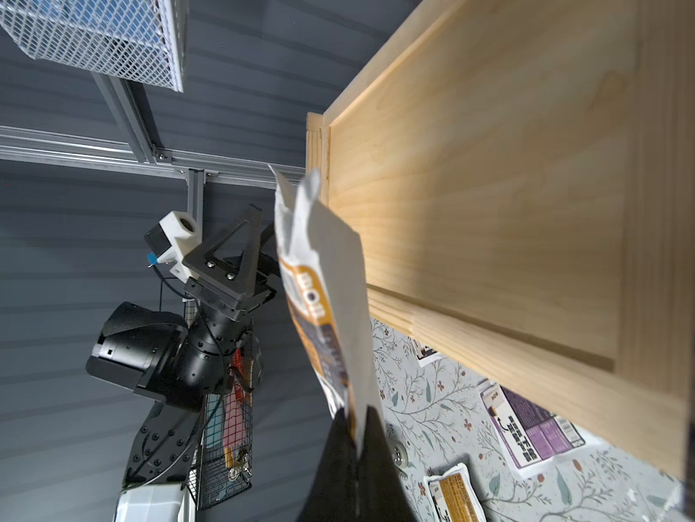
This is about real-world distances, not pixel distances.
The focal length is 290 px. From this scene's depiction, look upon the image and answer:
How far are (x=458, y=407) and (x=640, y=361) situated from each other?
396 millimetres

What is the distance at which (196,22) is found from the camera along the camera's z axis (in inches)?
14.16

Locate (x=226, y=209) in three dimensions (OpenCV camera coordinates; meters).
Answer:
(-0.287, -0.114, 0.711)

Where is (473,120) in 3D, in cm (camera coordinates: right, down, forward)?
(5.9, -6.1, 13.3)

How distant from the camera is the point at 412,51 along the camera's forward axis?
17.5 centimetres

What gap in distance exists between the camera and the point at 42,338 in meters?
0.561

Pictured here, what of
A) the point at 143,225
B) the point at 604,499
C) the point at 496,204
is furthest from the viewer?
the point at 143,225

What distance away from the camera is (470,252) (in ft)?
0.454

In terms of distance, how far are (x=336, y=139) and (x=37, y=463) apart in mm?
736

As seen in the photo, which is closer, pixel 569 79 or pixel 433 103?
pixel 569 79

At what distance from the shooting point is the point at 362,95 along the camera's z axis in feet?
0.758

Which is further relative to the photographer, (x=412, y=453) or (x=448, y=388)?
(x=412, y=453)

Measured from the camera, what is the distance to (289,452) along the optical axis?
70.3cm

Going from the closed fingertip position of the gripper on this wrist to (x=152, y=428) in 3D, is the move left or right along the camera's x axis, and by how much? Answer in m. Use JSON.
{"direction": "left", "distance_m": 0.207}

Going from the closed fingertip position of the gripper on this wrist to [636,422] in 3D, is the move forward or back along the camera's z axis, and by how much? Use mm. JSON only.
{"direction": "back", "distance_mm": 19}

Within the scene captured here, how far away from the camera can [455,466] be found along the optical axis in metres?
0.431

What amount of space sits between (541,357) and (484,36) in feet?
0.431

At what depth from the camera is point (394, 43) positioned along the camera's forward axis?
18.9cm

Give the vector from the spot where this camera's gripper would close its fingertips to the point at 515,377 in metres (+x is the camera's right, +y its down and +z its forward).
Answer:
(0.062, -0.006, 0.017)

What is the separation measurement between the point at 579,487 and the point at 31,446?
32.44 inches

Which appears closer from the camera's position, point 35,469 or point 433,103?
point 433,103

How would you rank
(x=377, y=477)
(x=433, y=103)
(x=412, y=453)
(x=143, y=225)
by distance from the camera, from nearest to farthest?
1. (x=377, y=477)
2. (x=433, y=103)
3. (x=412, y=453)
4. (x=143, y=225)

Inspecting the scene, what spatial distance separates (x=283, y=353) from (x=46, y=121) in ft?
1.997

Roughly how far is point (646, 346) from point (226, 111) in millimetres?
609

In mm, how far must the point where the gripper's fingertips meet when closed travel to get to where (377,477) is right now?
30

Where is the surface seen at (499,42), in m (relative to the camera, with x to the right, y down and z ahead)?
(0.066, -0.087, 0.121)

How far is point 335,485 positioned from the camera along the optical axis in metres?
0.064
